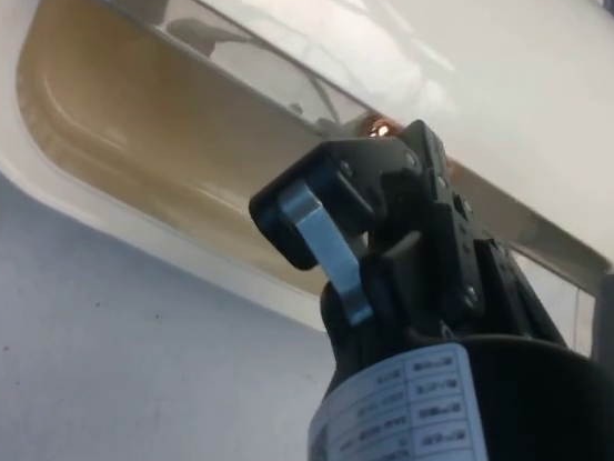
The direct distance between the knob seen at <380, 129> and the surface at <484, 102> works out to 47 millimetres.
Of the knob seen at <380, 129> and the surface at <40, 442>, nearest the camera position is the knob seen at <380, 129>.
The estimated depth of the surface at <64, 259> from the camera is 506 millimetres.
